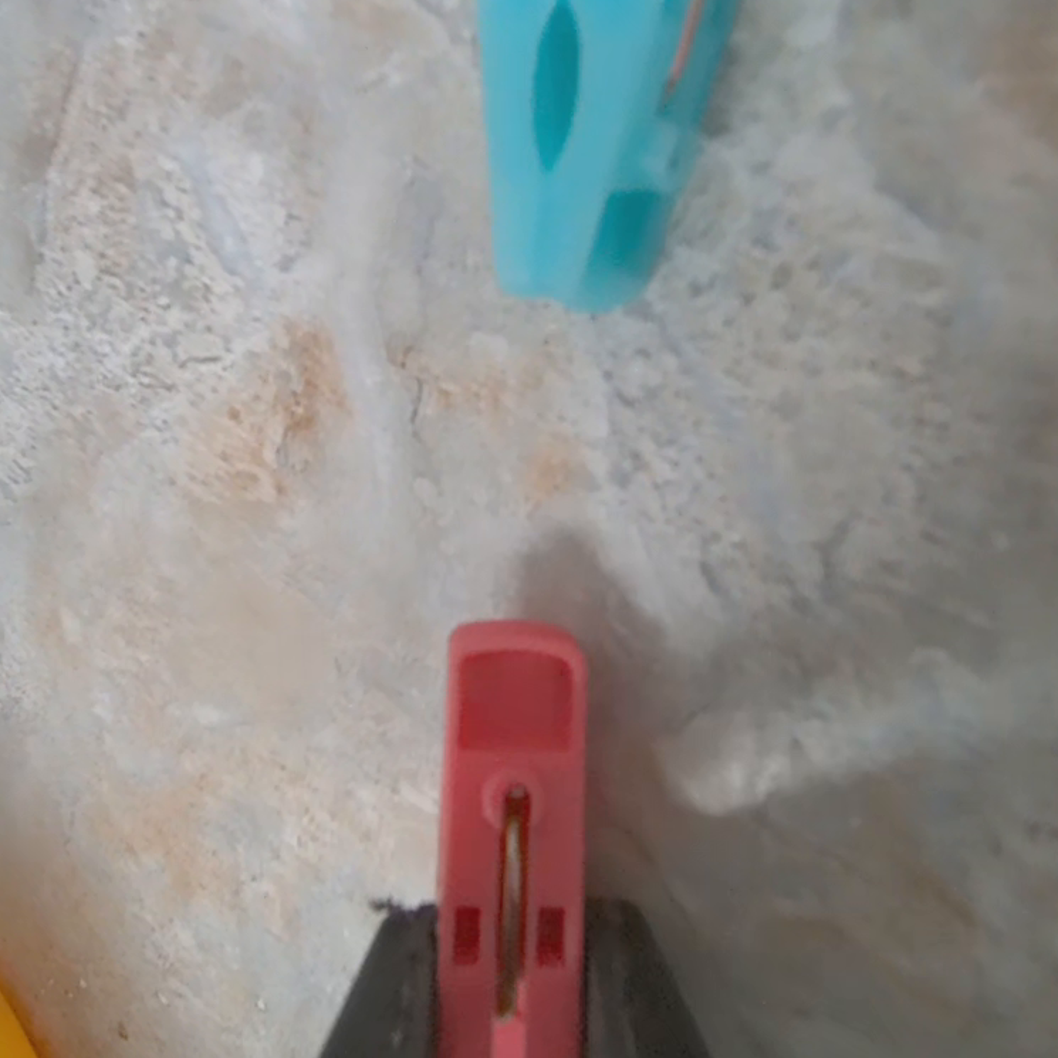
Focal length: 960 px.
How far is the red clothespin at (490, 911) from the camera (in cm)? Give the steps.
Physical size ≈ 1.2 cm
Opposite edges: (439, 911), (582, 913)
Size in pixels = √((582 − 439)² + (913 − 911)²) = 143 px
Distance = focal length × physical size / size in pixels = 960 × 1.2 / 143 = 8.1 cm
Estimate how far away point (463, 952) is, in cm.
8.2
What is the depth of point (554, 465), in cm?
9.2
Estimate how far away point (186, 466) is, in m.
0.13
